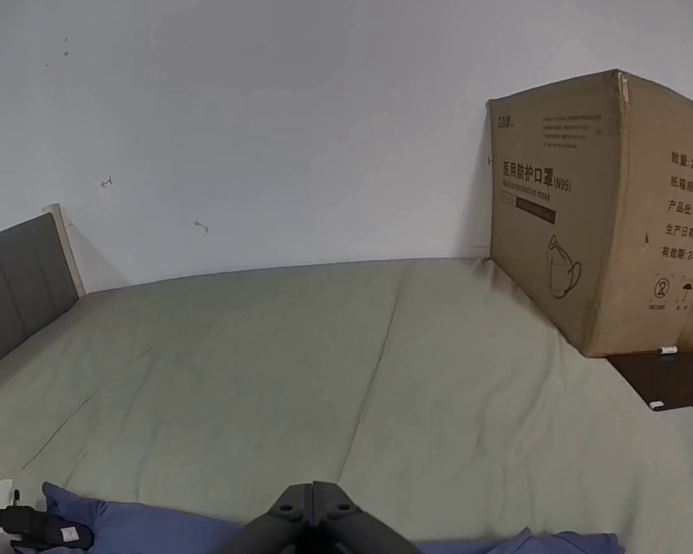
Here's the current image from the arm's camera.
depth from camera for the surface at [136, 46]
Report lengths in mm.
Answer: 888
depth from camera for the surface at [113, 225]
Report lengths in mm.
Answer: 1092
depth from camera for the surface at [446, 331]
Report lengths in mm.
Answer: 661
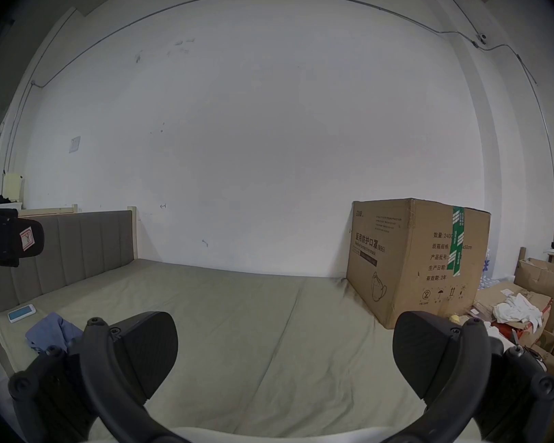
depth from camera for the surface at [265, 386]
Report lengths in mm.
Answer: 347
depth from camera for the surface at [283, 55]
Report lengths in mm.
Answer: 1086
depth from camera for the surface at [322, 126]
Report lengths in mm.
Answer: 1119
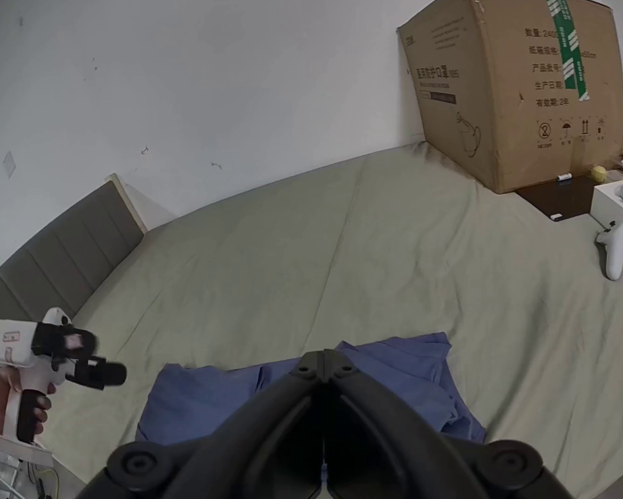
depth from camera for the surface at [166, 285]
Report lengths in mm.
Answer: 689
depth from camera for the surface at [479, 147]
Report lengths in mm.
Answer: 559
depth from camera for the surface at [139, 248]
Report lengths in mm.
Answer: 1115
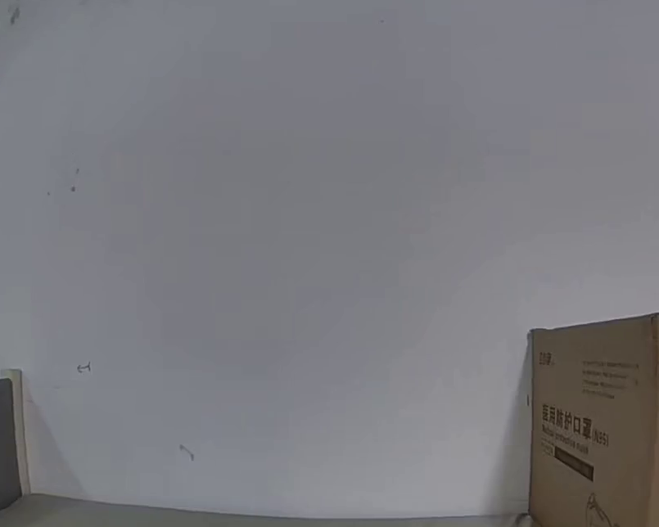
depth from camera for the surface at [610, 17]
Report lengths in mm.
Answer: 1279
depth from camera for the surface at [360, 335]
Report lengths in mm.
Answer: 1171
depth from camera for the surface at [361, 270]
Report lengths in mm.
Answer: 1203
